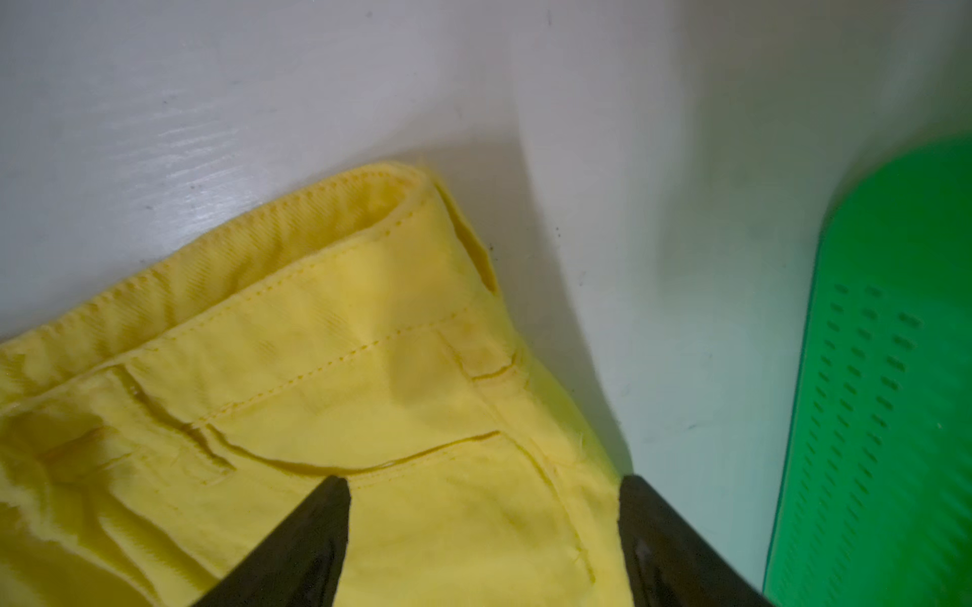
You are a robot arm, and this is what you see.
Panning which way, left or right, would be a mistake if you want the fabric at <315, 348> centred in the shot?
Right
After a horizontal flip (left swapped with right), which half of the image would the part of the green perforated basket at <872, 532> be in, left or right?
Left
